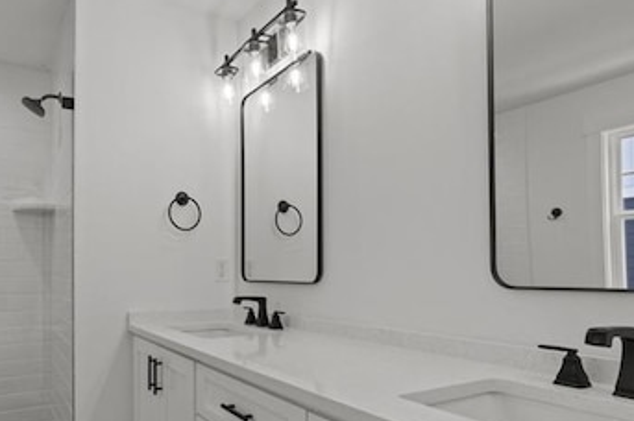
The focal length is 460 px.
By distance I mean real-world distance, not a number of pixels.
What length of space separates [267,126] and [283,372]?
140cm

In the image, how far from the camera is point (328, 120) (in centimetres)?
194

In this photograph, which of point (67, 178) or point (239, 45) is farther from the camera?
point (239, 45)

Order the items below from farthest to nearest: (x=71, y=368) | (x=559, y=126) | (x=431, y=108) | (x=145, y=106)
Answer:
(x=145, y=106) → (x=71, y=368) → (x=431, y=108) → (x=559, y=126)

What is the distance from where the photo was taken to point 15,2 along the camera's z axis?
2.16m

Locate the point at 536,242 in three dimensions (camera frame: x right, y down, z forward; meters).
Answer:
(0.52, 0.09, 1.26)

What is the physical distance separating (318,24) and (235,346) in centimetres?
136

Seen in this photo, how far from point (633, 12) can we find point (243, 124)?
1.62 m

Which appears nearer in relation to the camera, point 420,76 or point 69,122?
point 420,76

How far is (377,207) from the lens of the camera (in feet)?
5.54

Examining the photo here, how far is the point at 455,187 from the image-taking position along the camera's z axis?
1.46m

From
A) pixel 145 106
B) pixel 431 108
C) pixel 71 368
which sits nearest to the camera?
pixel 431 108

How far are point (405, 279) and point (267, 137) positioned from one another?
1012 millimetres

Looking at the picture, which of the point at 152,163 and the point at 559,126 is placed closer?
the point at 559,126

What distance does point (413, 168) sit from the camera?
1586 mm

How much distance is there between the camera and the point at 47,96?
2339mm

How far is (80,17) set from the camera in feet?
6.75

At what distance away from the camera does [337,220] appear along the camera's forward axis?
185 centimetres

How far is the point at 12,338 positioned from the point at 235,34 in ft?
7.22

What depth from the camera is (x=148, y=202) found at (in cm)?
213

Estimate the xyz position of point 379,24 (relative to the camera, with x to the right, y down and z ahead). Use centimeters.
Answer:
(19, -63, 175)

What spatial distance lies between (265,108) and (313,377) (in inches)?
59.3

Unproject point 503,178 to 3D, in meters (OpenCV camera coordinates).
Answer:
(0.47, -0.07, 1.34)
